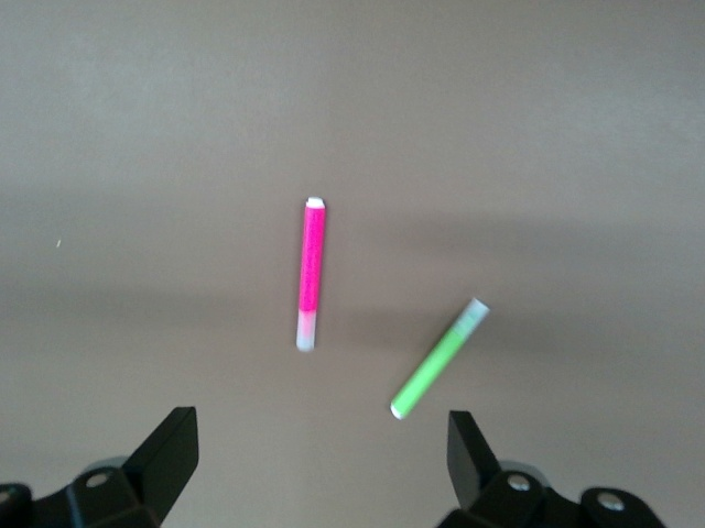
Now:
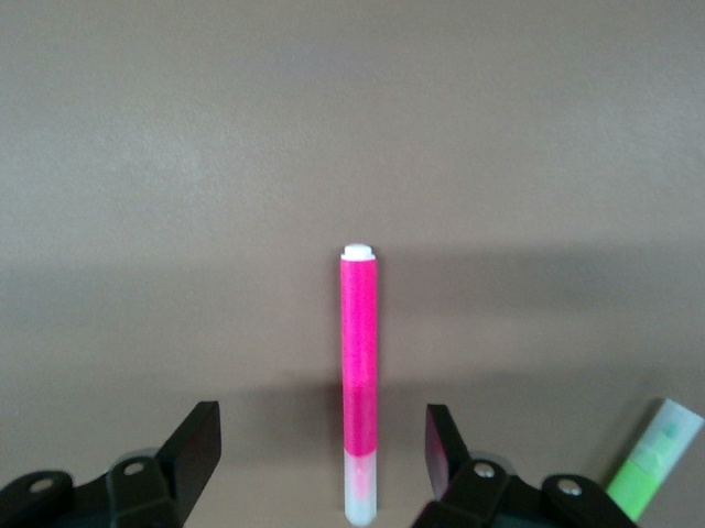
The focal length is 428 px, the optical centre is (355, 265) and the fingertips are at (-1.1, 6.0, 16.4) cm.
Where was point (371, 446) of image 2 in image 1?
[314, 306]
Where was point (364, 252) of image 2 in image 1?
[318, 201]
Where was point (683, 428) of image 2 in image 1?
[479, 313]
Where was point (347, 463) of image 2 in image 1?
[299, 316]
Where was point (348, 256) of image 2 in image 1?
[310, 204]
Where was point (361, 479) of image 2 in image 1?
[306, 325]
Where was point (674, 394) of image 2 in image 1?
[479, 296]
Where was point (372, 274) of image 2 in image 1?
[322, 215]
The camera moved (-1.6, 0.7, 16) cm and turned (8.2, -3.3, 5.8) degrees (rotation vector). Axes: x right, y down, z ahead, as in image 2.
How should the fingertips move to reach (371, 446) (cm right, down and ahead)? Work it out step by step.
Match in image 1: (314, 306)
Lens distortion: small
With the camera's turn undone = (314, 306) rotated by (-8.2, 3.3, -5.8) degrees = (346, 372)
Disparity in y = 372 - 446 = -74 px
Pixels from centre = 372 - 265 = 107 px
Depth = (focal length * move down - pixels from centre * move ahead) / disparity = (428 * 0.7 - 107 * 16) / (-74) = (299.6 - 1712) / (-74) = -1412.4 / (-74) = 19.1 cm
Right of the camera = (x - centre x) * depth / focal length = (371 - 355) * 19.1 / 428 = 0.7 cm
Down from the camera = (y - centre y) * depth / focal length = (446 - 265) * 19.1 / 428 = 8.1 cm
Offset = (right, down, depth) - fingertips = (0.7, 8.1, 19.1) - (-1.1, 6.0, 16.4) = (1.8, 2.1, 2.7) cm
Would the fingertips close on that exact spot? no
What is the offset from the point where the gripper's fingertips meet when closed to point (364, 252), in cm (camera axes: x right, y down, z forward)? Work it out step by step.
Match in image 1: (318, 201)
Lens distortion: small
With the camera's turn undone = (318, 201) rotated by (-8.2, 3.3, -5.8) degrees = (340, 266)
Disparity in x = 340 - 364 = -24 px
Pixels from centre = 340 - 355 = -15 px
Depth = (focal length * move right - pixels from centre * move ahead) / disparity = (428 * (-1.6) - (-15) * 16) / (-24) = (-684.8 - (-240)) / (-24) = -444.8 / (-24) = 18.5 cm
Right of the camera = (x - centre x) * depth / focal length = (364 - 355) * 18.5 / 428 = 0.4 cm
Down from the camera = (y - centre y) * depth / focal length = (252 - 265) * 18.5 / 428 = -0.6 cm
Offset = (right, down, depth) - fingertips = (0.4, -0.6, 18.5) - (-1.1, 6.0, 16.4) = (1.5, -6.6, 2.1) cm
Would the fingertips close on that exact spot? no
